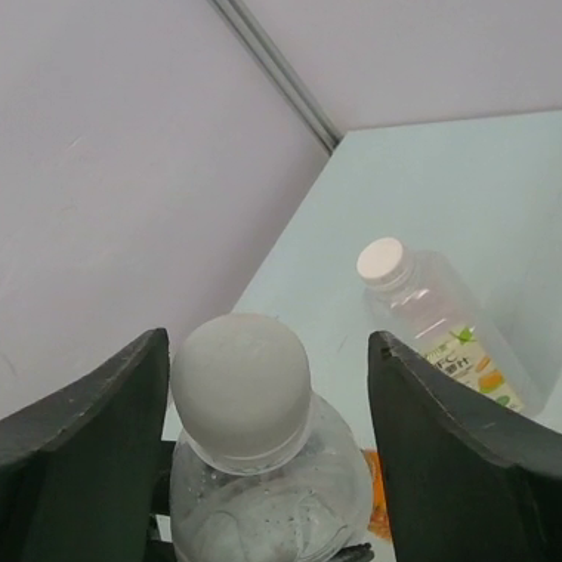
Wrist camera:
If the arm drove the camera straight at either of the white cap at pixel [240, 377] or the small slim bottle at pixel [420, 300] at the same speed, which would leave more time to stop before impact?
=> The small slim bottle.
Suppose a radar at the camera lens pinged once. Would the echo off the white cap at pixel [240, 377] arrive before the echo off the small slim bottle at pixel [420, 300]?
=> Yes.
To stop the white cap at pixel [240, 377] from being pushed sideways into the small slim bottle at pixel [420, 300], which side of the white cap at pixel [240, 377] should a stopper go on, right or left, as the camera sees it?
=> Right.
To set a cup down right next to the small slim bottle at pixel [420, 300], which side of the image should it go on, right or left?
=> Right.
